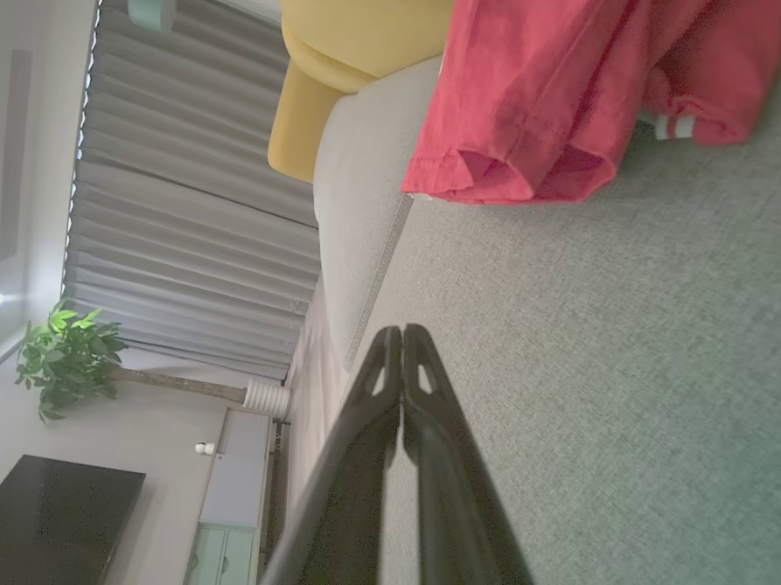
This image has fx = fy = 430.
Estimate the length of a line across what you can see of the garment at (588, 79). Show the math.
Physical size ≈ 13.2 cm
Edges: (440, 79), (771, 79)
Apparent size = 771 − 440 = 331 px
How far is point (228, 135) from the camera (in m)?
3.526
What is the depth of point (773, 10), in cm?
11.6
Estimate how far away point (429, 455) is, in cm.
7.0
